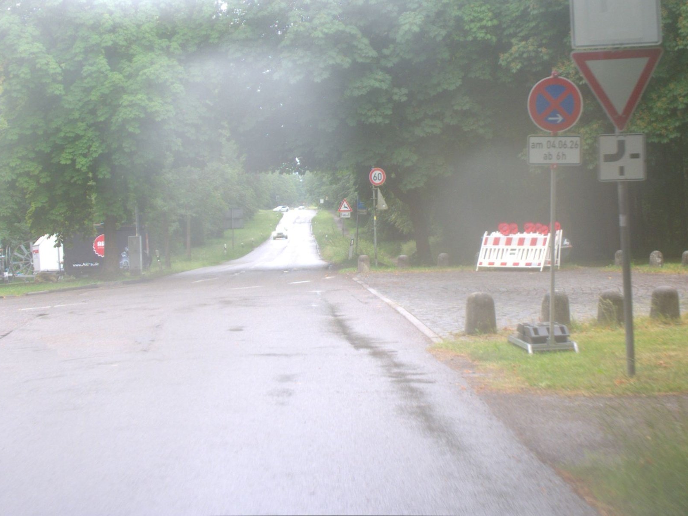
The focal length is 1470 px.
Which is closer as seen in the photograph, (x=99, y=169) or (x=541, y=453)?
(x=541, y=453)

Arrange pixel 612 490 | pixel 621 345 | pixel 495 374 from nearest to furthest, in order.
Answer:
pixel 612 490 → pixel 495 374 → pixel 621 345

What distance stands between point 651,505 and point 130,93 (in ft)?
145

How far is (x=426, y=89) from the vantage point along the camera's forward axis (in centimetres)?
5190

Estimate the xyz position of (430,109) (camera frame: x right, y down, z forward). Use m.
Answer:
(2.99, -5.14, 51.11)

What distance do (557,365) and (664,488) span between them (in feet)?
23.7

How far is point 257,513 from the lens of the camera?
7.69 m

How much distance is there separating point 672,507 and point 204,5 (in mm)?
50479

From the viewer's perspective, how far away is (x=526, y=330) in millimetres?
18426

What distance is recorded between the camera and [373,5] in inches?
1990

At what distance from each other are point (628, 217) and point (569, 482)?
53.4 metres

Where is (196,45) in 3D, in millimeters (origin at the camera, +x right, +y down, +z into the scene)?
(-5416, -7751, 54068)

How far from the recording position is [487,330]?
714 inches

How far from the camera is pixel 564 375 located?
44.8 feet

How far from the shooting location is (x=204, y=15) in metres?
54.0

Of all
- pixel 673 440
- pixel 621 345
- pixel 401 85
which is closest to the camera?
pixel 673 440

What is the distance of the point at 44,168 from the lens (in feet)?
171

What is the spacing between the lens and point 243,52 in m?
50.8

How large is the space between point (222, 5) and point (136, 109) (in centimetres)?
555

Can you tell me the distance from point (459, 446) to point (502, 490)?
5.72 ft

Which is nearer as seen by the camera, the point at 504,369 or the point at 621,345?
the point at 504,369

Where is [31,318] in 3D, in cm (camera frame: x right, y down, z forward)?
(-597, 115, 2809)
